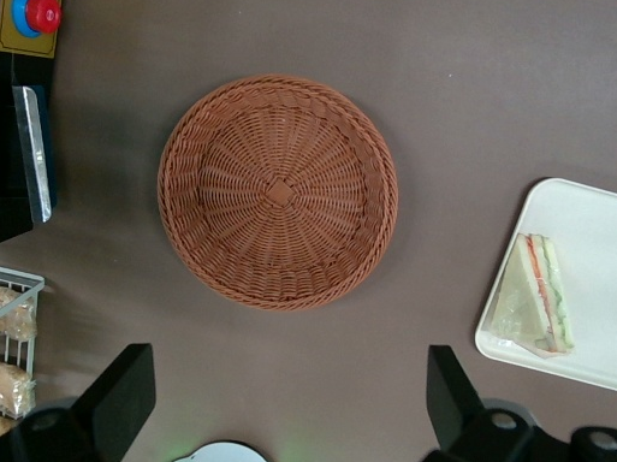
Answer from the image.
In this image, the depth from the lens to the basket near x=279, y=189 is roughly 60 centimetres.
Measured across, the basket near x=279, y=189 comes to 29 centimetres.
